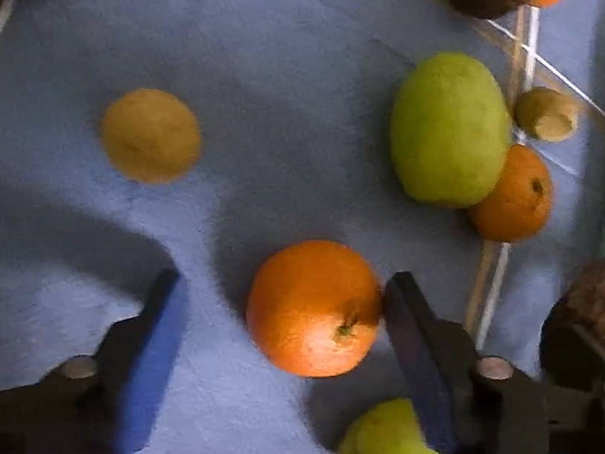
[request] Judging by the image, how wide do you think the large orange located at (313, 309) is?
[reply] 0.03 meters
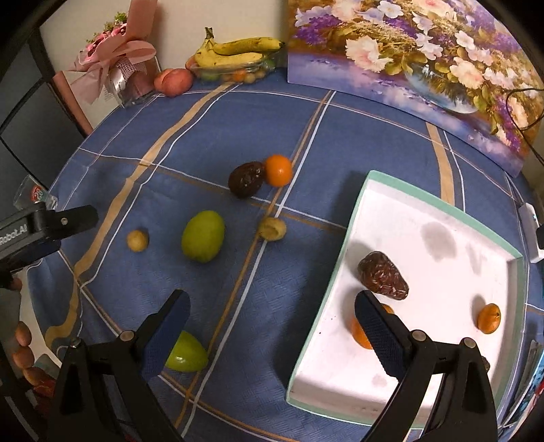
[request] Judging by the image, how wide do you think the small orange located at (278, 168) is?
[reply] 0.03 meters
